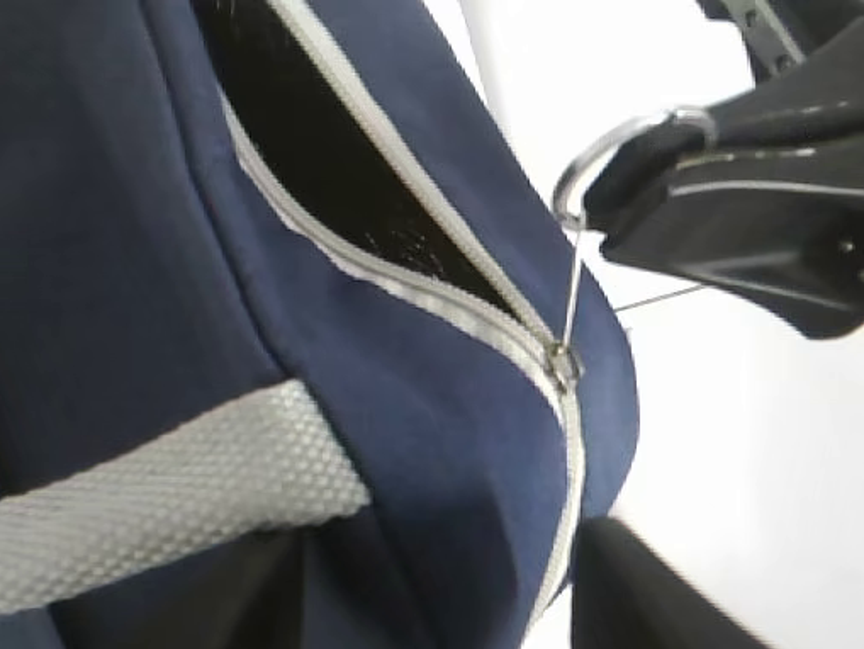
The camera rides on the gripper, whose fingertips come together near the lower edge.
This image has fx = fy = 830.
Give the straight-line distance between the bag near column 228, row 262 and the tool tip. ~0.060 metres.
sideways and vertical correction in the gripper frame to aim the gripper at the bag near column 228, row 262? 0.031 metres to the left, 0.050 metres up.
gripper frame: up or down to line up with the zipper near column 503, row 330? Up.
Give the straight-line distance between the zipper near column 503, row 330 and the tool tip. ~0.044 metres.
